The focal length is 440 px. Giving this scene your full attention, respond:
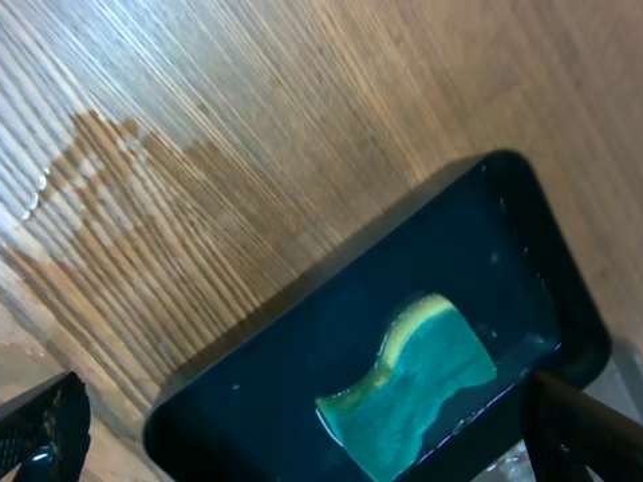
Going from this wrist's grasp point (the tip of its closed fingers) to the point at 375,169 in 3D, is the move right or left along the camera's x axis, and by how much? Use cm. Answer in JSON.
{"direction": "right", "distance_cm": 3.8}

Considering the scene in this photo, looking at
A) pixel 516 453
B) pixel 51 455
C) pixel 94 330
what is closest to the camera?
pixel 51 455

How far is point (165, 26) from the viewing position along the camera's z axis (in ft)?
0.73

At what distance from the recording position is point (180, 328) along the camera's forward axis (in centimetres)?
25.9

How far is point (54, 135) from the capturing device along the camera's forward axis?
0.22 m

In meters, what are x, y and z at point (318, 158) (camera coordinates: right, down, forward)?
(-0.002, -0.049, 0.261)

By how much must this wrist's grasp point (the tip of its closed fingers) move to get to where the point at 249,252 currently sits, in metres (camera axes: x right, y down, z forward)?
(-0.039, -0.027, 0.166)

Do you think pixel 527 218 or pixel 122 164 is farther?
pixel 527 218

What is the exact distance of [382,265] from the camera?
284 mm

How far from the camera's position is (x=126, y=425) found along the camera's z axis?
262 mm

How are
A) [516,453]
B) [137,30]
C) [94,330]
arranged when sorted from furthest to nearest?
[516,453] → [94,330] → [137,30]

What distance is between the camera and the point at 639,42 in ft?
1.01

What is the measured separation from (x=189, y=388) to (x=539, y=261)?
0.25 meters

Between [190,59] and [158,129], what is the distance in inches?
1.62

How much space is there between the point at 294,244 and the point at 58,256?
13.3 centimetres

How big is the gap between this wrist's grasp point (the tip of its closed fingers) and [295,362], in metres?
0.19

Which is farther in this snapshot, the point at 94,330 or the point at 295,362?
the point at 295,362

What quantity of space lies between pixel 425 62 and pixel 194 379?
240 mm

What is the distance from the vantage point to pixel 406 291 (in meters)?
0.29

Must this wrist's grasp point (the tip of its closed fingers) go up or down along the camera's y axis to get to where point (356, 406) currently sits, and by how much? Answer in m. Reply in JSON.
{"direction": "down", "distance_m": 0.070}

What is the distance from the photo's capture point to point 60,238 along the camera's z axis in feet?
0.76

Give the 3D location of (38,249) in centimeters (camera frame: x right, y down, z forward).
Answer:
(-15.4, 0.5, 22.8)

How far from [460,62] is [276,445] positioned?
0.28 meters

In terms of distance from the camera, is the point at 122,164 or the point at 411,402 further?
the point at 411,402

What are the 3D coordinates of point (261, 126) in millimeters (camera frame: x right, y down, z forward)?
(-34, -66, 248)

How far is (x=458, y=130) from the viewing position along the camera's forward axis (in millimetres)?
283

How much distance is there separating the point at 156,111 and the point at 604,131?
303 millimetres
